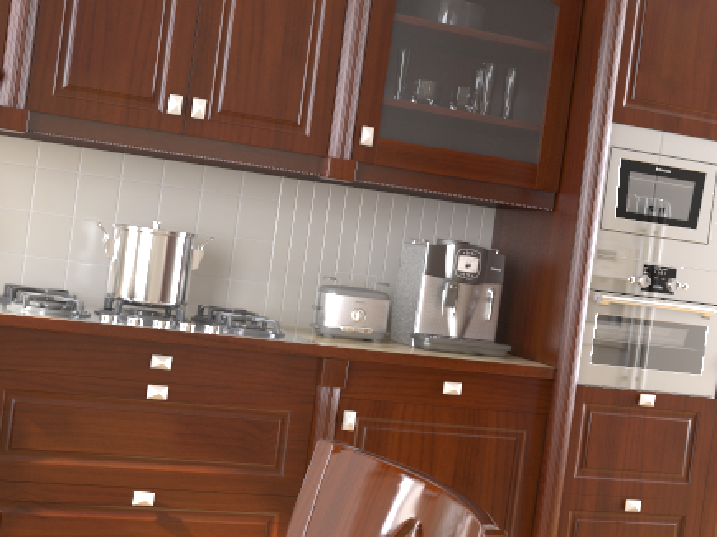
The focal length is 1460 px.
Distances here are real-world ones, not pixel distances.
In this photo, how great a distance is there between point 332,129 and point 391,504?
300cm

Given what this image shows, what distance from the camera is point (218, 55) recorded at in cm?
390

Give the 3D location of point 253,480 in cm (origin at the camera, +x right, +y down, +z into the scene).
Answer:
(-27, 55, 386)

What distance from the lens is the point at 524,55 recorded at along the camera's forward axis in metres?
4.16

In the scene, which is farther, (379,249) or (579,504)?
(379,249)

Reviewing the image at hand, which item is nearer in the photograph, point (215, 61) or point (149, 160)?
point (215, 61)

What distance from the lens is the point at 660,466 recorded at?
4235 millimetres

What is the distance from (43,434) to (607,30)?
72.6 inches

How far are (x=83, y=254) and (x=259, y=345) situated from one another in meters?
0.75

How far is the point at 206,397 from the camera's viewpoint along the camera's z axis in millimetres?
3812

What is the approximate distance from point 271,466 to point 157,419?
33 cm

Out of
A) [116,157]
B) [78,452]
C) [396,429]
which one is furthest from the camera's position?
[116,157]

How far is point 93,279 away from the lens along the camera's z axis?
429cm

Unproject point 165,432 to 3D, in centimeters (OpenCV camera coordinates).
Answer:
(-48, 42, 378)

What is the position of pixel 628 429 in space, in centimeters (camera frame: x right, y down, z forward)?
(79, 47, 419)

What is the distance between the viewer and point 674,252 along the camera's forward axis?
422 centimetres

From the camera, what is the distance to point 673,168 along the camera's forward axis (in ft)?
13.8

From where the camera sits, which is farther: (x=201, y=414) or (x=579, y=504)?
(x=579, y=504)

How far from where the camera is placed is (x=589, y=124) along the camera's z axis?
13.3 ft

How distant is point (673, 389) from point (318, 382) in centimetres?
109

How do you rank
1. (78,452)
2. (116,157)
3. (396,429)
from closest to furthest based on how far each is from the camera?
(78,452)
(396,429)
(116,157)

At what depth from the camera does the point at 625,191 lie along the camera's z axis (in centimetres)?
416

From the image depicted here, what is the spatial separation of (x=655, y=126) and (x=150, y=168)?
4.81 ft
